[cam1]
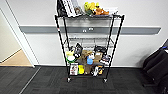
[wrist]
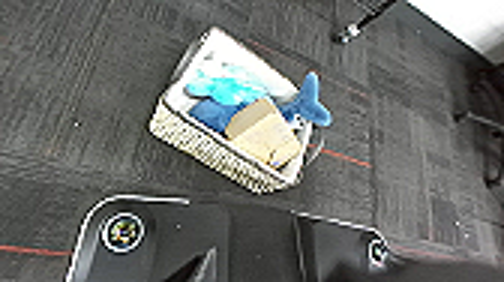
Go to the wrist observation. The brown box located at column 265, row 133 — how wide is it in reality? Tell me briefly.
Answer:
Just about 11.8 cm.
